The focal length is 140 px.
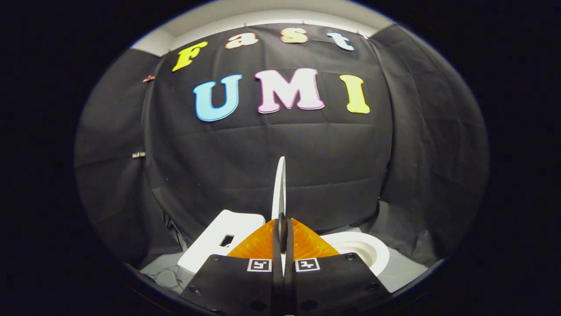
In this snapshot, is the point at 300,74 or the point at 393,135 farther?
the point at 393,135

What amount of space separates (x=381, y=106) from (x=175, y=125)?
4.367ft

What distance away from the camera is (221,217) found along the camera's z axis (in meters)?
0.457

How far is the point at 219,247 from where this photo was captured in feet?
0.978

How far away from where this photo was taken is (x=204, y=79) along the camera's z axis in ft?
2.059

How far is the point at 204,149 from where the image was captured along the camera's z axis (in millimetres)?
698

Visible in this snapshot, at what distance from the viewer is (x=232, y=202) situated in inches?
30.59

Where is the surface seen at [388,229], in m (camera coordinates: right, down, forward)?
(0.796, 0.575, 0.762)

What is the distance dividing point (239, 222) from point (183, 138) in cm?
63.2

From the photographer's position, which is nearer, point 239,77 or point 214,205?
point 239,77

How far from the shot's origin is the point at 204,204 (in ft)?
2.511

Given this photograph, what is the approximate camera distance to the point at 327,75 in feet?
2.207

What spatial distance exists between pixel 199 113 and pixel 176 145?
0.858 feet

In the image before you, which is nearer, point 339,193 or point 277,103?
point 277,103

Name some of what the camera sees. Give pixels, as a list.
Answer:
- toilet lid (278,188)

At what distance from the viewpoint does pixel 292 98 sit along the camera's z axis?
67.8cm

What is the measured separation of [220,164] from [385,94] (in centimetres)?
123.1

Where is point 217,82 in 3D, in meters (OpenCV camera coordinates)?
(-0.387, -0.537, 0.637)
